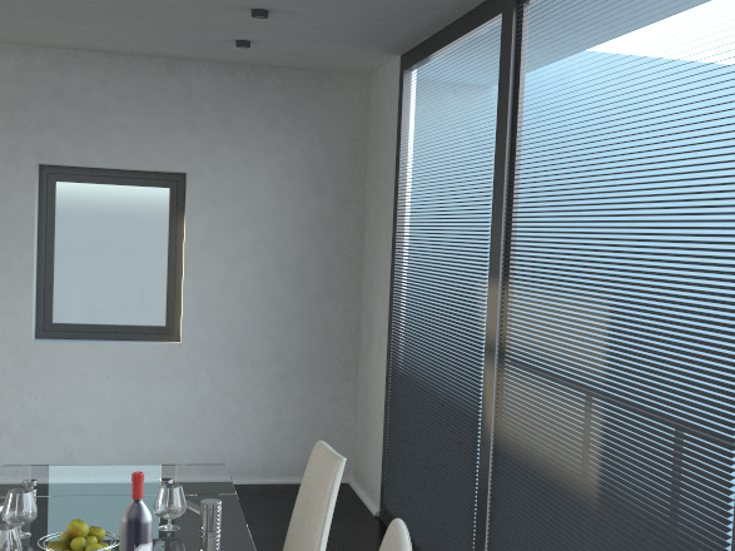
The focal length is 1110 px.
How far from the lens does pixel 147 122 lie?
7079 millimetres

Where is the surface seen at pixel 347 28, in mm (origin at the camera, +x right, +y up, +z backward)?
(-98, 1253, -5703)

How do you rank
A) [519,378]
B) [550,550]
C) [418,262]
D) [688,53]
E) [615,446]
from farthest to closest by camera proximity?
1. [418,262]
2. [519,378]
3. [550,550]
4. [615,446]
5. [688,53]

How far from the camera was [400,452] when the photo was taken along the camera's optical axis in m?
6.06

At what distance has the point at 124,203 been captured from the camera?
7.29 meters

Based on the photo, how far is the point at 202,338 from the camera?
284 inches

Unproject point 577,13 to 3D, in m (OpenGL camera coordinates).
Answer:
(0.73, 0.91, -3.84)

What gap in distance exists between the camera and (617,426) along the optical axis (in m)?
3.36

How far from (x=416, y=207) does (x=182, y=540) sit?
10.0 feet

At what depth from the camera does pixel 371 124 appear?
7.23 meters

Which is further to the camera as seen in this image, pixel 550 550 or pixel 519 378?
pixel 519 378

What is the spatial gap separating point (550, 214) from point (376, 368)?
9.68 feet

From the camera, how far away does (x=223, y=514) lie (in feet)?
11.8

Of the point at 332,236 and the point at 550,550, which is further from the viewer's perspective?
the point at 332,236

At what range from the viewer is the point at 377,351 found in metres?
6.78

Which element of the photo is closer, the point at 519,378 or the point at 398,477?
the point at 519,378

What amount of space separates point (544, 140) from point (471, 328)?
1.09 m

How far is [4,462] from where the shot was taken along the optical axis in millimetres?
7004

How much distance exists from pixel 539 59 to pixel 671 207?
53.5 inches

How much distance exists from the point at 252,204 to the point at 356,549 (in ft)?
8.03

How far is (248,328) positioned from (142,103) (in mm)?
1561

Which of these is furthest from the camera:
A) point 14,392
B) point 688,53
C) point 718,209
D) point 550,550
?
point 14,392

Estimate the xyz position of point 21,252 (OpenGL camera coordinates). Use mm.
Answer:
(-2110, 138, -6971)
